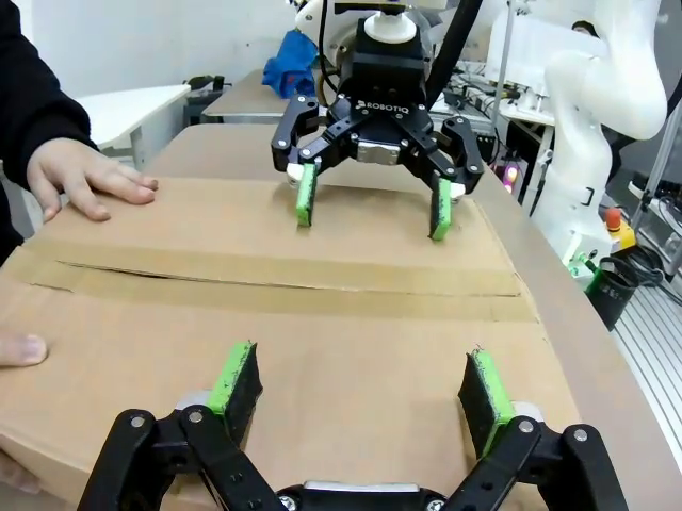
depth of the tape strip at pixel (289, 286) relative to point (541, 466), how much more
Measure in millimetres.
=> 112
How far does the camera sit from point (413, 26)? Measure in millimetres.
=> 247
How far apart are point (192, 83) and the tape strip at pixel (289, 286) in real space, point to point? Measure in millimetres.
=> 2777
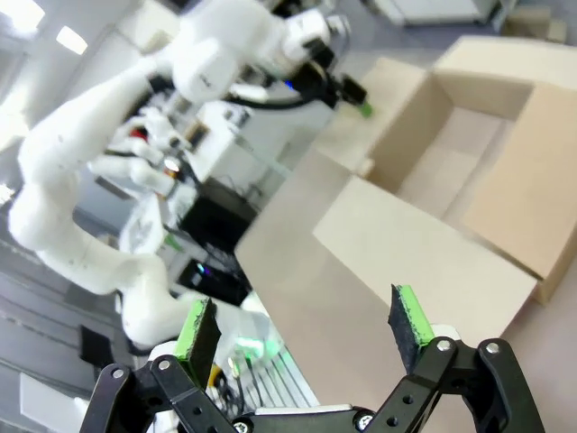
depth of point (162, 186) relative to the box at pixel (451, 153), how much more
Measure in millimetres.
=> 1215
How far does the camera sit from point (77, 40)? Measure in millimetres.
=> 3280
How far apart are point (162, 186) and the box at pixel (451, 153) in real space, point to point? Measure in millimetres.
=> 1577
